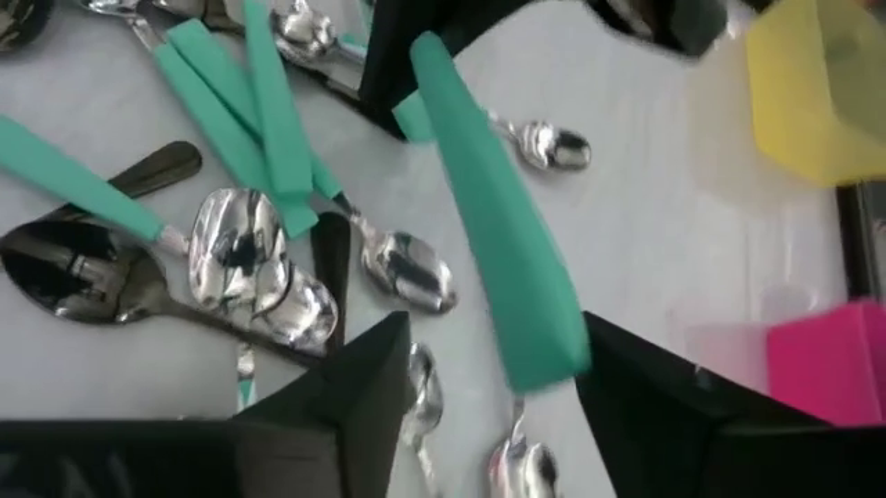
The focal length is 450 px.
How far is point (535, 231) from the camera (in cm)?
9.3
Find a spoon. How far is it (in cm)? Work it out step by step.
Location: (422, 417)
Opposite edges: (421, 345), (421, 469)
Apparent span = 469 − 345 = 124 px
True span ≈ 6.2 cm
Depth = focal length × true span / apparent span = 450 × 6.2 / 124 = 22.5 cm
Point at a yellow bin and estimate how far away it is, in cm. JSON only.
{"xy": [817, 39], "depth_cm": 39.4}
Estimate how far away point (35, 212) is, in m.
0.182
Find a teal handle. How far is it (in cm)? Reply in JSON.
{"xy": [530, 291], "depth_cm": 8.8}
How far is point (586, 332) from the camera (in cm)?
9.0
